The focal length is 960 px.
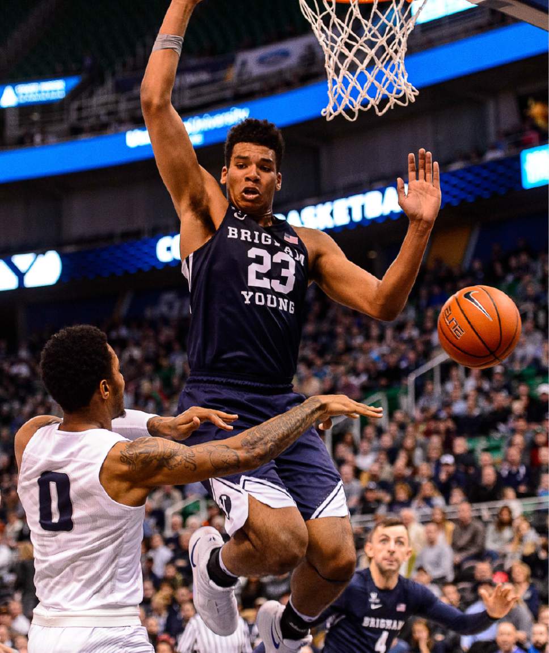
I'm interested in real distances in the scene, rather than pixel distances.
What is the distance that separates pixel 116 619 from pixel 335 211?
18.6 m

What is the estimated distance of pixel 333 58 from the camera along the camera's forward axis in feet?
19.0

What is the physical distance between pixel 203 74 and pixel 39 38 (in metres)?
7.39

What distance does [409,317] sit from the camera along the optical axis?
765 inches

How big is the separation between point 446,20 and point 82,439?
1967 cm

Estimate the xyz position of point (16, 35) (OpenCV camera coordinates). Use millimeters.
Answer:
(-8307, -9355, 30812)

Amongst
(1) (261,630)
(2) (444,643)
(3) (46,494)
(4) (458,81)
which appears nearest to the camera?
(3) (46,494)

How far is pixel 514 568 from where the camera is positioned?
8.99 meters

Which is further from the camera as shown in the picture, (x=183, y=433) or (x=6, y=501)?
(x=6, y=501)

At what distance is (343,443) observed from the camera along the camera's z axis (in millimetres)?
14359

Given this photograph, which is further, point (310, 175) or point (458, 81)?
point (310, 175)

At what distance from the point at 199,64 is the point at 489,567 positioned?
20.4m

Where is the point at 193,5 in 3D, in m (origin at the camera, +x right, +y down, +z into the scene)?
(-0.40, -1.59, 4.76)

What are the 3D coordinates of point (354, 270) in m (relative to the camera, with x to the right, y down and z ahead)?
(0.41, -0.28, 4.87)

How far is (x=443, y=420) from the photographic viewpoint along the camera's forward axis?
1374 cm

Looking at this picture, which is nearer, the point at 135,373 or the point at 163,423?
the point at 163,423

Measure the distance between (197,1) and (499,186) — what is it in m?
15.4

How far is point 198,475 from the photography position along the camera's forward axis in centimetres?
374

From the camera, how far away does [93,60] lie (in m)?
29.3

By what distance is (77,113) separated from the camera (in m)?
28.2

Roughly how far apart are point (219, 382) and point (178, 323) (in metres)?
20.2

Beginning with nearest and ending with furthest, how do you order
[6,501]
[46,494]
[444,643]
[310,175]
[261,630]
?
[46,494] → [261,630] → [444,643] → [6,501] → [310,175]

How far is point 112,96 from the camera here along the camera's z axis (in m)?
27.6
